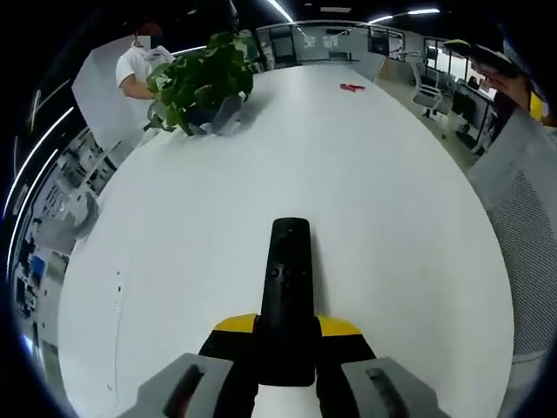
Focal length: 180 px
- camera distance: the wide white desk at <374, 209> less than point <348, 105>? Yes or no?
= Yes
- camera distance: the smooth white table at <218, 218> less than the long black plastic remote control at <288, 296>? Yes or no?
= No
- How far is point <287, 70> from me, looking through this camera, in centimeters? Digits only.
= 91.6
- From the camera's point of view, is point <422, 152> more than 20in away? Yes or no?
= No
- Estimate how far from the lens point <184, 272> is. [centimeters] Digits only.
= 19.8
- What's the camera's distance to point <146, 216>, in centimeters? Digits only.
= 27.8
